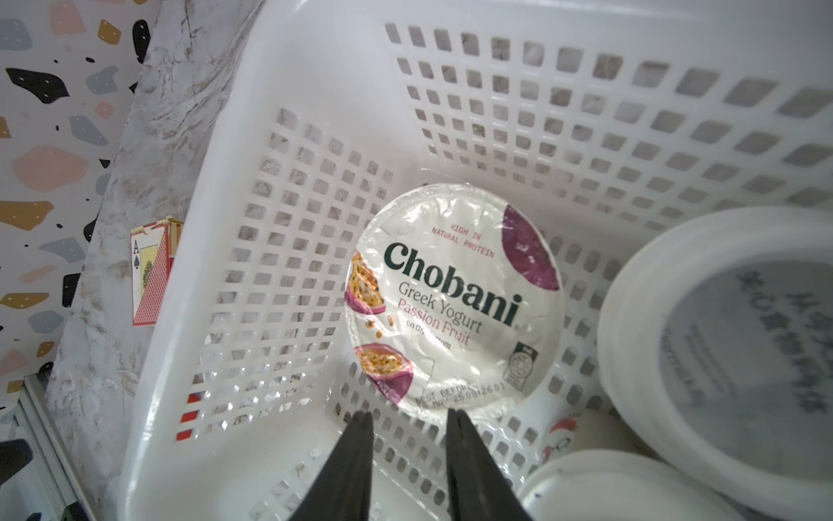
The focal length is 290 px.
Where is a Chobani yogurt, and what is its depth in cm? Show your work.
Pixel: (455, 301)
Endpoints: (346, 315), (560, 288)
Apparent size = sqrt((560 - 346)**2 + (315 - 288)**2) = 216 px
True size ~ 8.8 cm
Depth = focal length * true size / apparent size = 290 * 8.8 / 216 = 11.8 cm
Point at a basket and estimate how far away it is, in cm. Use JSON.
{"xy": [629, 116], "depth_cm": 9.1}
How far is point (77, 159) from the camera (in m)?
0.373
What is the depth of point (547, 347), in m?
0.102
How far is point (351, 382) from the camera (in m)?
0.211
